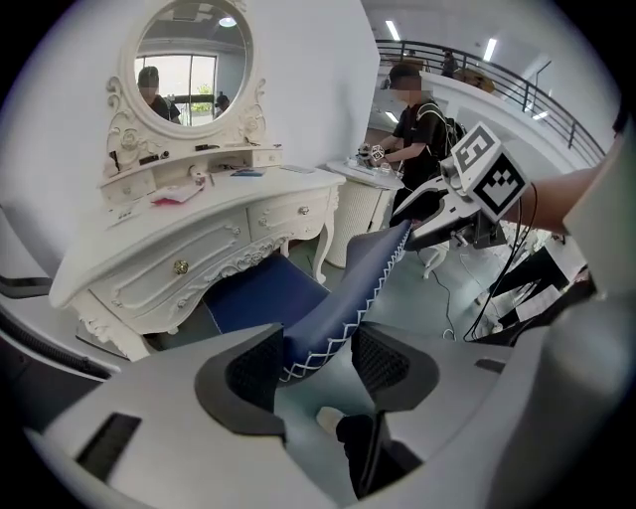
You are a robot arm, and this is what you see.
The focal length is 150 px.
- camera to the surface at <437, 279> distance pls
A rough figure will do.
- 136 centimeters.
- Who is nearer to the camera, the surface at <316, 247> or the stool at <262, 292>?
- The stool at <262, 292>.
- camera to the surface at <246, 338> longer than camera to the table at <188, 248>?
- No.
